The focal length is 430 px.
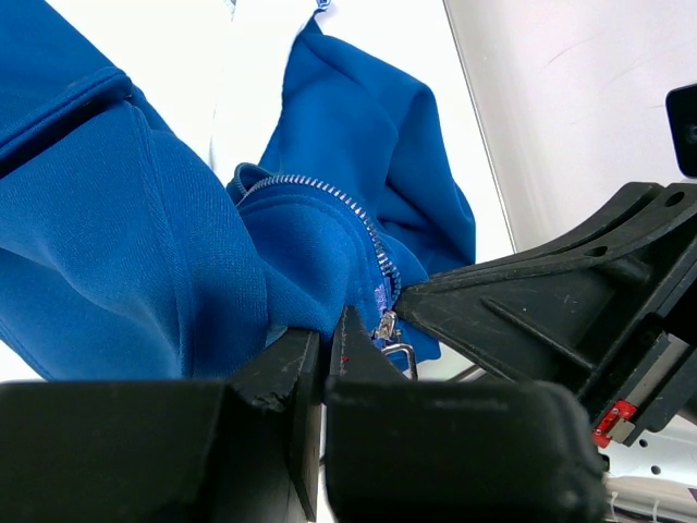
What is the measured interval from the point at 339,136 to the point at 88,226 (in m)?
0.301

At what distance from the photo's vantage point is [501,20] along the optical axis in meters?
0.674

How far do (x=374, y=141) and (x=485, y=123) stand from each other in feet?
1.212

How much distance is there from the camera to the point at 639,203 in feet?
0.582

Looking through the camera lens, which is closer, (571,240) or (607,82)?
(571,240)

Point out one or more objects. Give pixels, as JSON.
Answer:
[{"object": "slider", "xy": [387, 327]}]

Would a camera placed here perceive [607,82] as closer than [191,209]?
No

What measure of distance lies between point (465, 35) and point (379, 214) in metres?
0.438

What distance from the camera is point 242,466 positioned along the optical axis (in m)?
0.048

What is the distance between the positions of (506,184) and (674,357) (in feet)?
1.968

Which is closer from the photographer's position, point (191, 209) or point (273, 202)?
point (191, 209)

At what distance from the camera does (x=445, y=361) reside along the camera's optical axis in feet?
1.665

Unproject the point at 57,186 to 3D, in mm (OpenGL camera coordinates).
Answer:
(-77, 21, -111)

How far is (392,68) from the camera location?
407 millimetres

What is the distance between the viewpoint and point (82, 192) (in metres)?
0.112

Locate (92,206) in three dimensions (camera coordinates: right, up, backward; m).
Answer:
(-0.068, 0.016, -0.112)

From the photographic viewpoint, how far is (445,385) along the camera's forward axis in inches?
1.37

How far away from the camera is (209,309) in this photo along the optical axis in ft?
0.368
